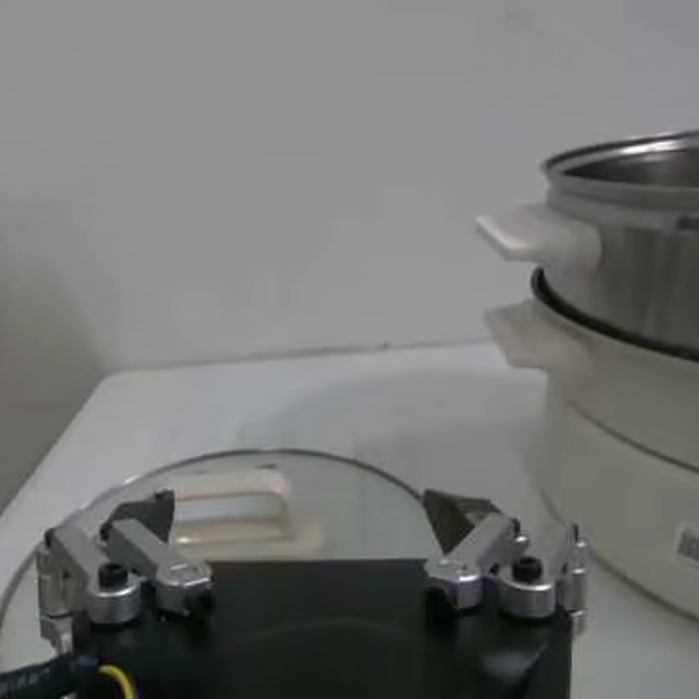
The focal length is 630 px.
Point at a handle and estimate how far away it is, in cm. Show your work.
Position in the image: (538, 236)
Edge pixels: (478, 231), (598, 238)
Span in the image = √((598 − 478)² + (238 − 231)²) = 120 px
Physical span ≈ 6.3 cm
Depth = focal length × physical span / span in the image = 630 × 6.3 / 120 = 33.1 cm
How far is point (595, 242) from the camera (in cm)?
29.7
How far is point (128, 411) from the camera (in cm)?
62.1
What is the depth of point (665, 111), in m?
0.589
